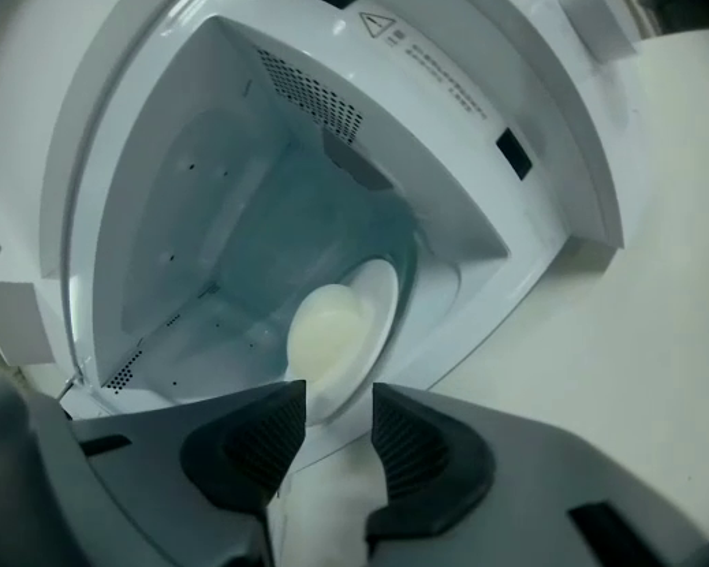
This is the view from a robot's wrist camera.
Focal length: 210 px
Query: distance from camera to pixel [370, 455] (inches)? Roughly is fine.
Result: 5 in
Query: Does pixel [172, 308] lie farther from the camera than pixel [376, 167]? Reply YES or NO.
Result: YES
Query: Please report the distance between the lens and pixel [510, 297]. Use inches. Roughly is fine.
Result: 4 in
Query: Could you work out the distance between pixel [163, 391] and pixel [458, 295] (inches)? Roughly is fine.
Result: 11 in
Query: How far does pixel [163, 391] lie from the point of view of this shot (inches)? Roughly is fine.
Result: 6 in
Query: Find the depth of pixel [458, 295]. Use inches. Roughly is fine.
Result: 4 in
